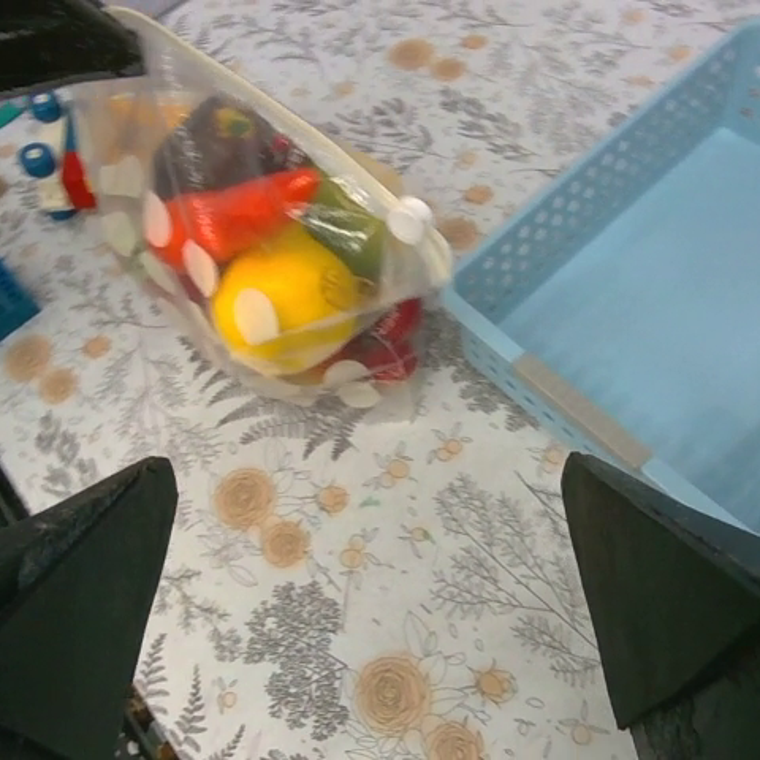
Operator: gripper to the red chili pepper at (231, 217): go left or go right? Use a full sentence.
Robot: With the gripper as reference, the red chili pepper at (231, 217) sits to the left.
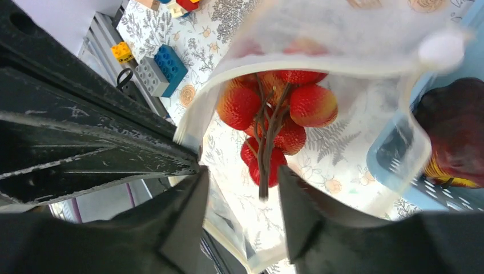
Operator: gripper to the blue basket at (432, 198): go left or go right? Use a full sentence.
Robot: With the gripper as reference, the blue basket at (432, 198) sits to the right.
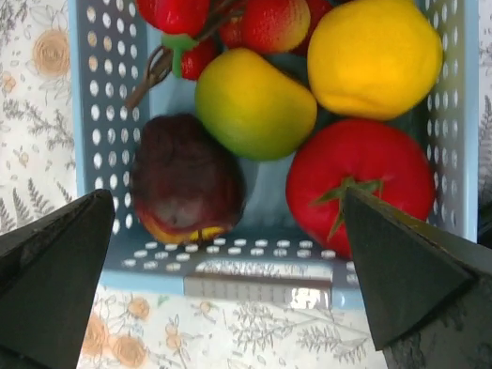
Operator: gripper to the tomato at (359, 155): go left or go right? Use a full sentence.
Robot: With the gripper as reference, the tomato at (359, 155) sits to the right.
